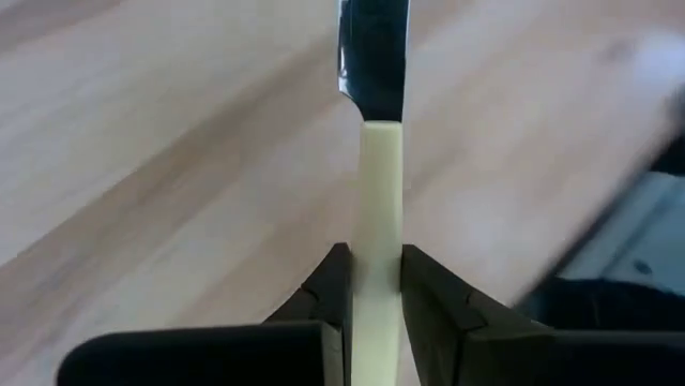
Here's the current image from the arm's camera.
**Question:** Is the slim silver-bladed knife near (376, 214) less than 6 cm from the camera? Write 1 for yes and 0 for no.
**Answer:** 0

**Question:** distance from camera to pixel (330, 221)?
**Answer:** 13.4 cm.

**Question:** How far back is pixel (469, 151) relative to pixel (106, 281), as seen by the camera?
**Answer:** 4.9 cm.

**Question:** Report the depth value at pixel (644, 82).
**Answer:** 20.1 cm.

